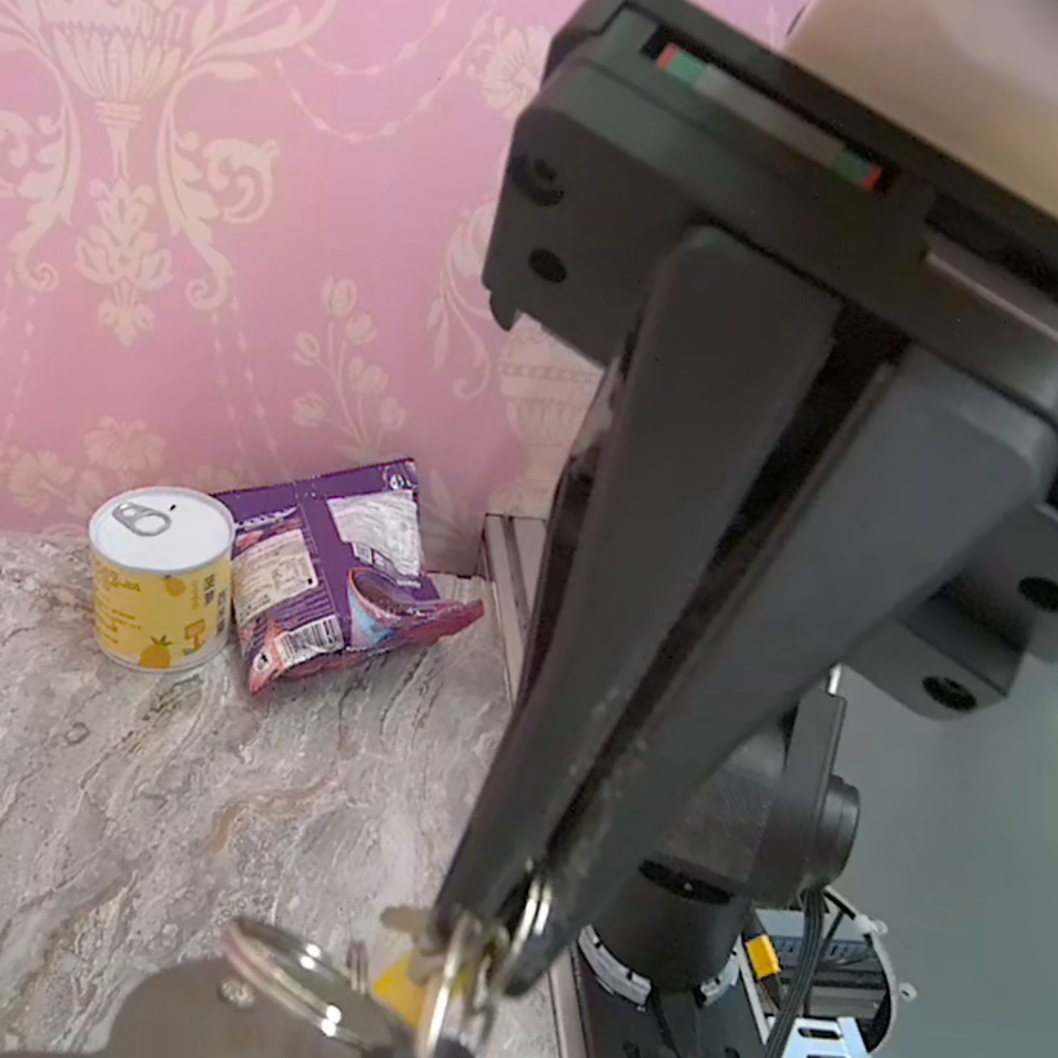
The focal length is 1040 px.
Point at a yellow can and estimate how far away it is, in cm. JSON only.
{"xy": [160, 578], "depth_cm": 52.7}
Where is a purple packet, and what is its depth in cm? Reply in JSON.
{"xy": [337, 575], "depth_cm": 58.1}
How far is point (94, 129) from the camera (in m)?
0.586
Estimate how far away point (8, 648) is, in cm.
55.3
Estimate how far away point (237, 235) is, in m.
0.620
